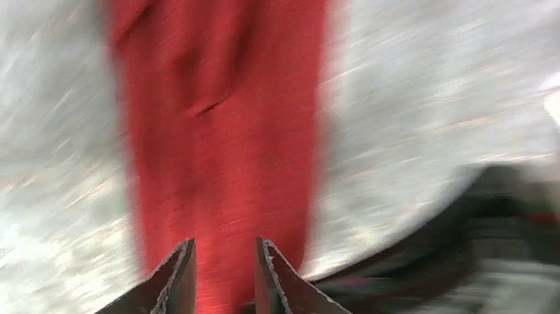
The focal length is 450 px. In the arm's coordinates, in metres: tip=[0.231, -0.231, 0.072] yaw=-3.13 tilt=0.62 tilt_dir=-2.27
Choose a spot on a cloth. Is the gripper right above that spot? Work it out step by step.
Cloth: at (218, 2)
Spot straight below the gripper: (171, 189)
Gap right in the picture ≈ 0.022 m
Gap up in the picture ≈ 0.077 m
Picture right, in the arm's axes = (cos(yaw), sin(yaw)) = (cos(-3.13), sin(-3.13)) = (-1.000, -0.012)
Picture up, in the arm's axes = (-sin(yaw), cos(yaw)) = (0.012, -1.000)
Move = gap right × picture right + gap up × picture up = 0.022 × (-1.000, -0.012) + 0.077 × (0.012, -1.000) = (-0.021, -0.077) m
New position = tip + move = (0.231, -0.231) + (-0.021, -0.077) = (0.210, -0.308) m
Distance to move = √((-0.021)² + (-0.077)²) = 0.080 m
Lined up (within 0.02 m)? 0.080 ≥ 0.02, so no
